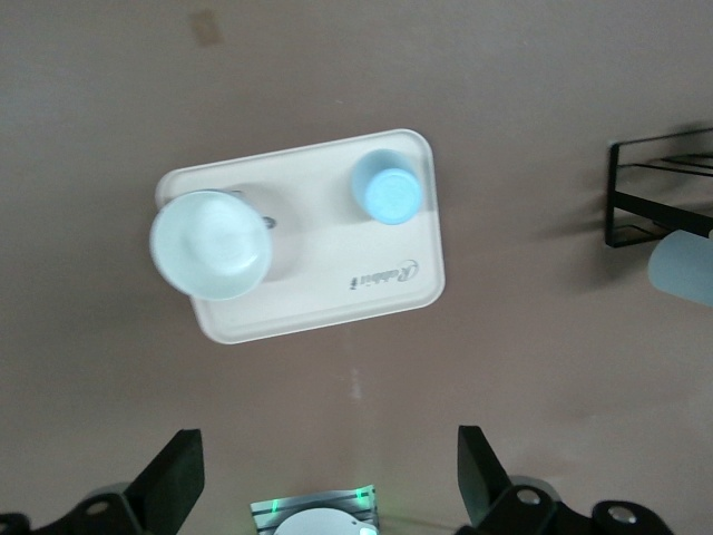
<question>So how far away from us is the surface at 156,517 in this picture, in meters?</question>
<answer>0.116 meters</answer>
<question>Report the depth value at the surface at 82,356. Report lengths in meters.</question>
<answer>0.542 meters</answer>
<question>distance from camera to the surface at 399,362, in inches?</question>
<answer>23.3 inches</answer>
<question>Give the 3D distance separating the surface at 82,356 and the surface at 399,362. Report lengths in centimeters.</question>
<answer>40.8 centimeters</answer>
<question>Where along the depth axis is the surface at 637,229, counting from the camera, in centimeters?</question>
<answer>54.5 centimeters</answer>
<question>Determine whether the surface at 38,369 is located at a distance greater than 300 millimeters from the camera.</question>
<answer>yes</answer>
